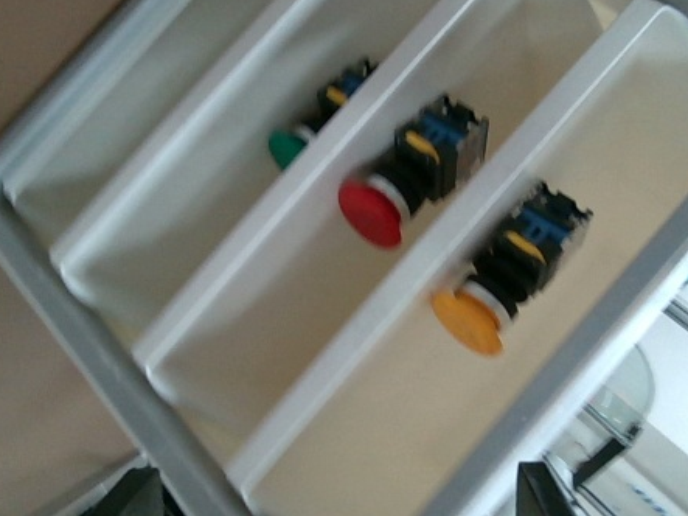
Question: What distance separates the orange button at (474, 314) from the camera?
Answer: 9.9 inches

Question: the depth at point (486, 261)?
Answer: 10.0 inches

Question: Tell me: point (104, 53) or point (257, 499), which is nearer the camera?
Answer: point (257, 499)

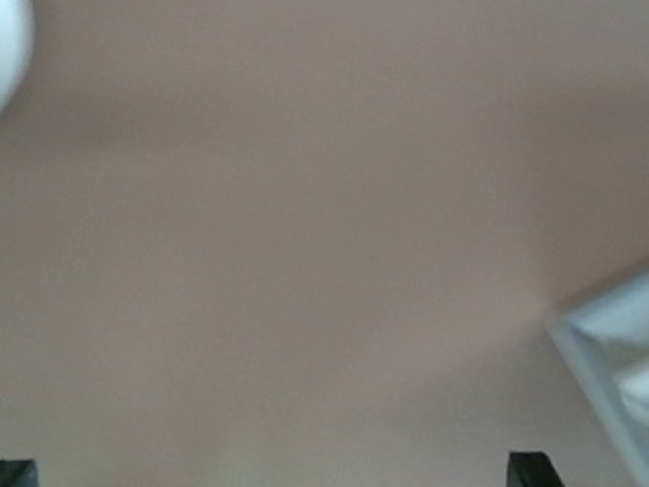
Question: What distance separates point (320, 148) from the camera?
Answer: 19.6 inches

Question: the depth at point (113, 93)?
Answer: 18.2 inches

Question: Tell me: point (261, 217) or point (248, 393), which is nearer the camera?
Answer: point (261, 217)

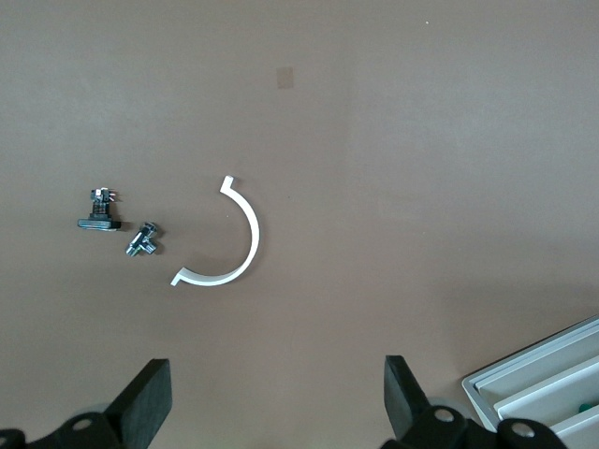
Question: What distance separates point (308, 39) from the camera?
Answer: 20.3 inches

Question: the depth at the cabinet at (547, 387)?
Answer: 20.2 inches

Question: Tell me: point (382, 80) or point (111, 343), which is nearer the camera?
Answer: point (382, 80)

